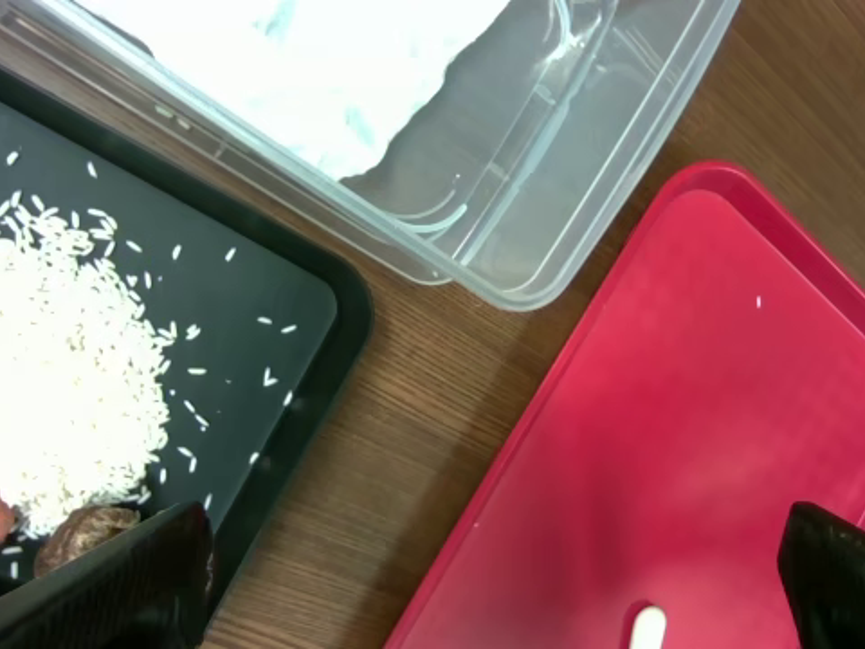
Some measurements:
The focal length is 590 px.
[INFO] Euclidean distance to the black tray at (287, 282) from fingertips: 20 centimeters
